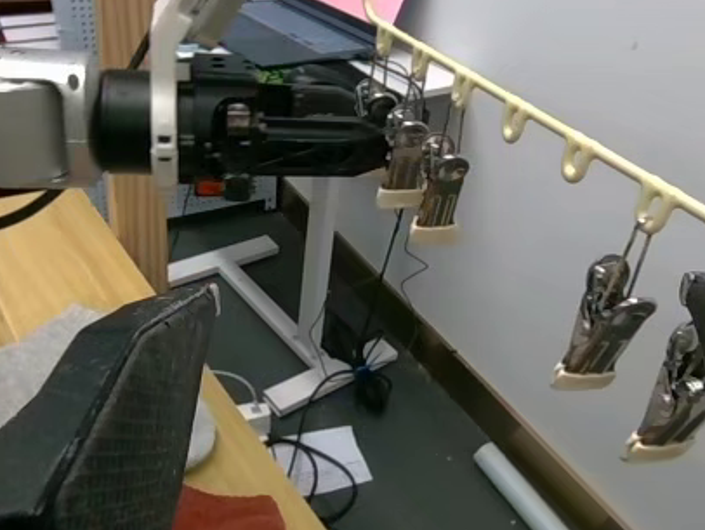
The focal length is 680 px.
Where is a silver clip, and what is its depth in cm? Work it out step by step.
Pixel: (612, 317)
Edge pixels: (582, 298), (647, 319)
Size in pixels = √((647 - 582)² + (319 - 298)²) = 68 px
Real size ≈ 2.0 cm
Depth = focal length · real size / size in pixels = 680 · 2.0 / 68 = 20.0 cm
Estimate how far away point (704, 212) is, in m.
0.168
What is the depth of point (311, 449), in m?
1.158
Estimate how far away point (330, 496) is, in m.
1.093
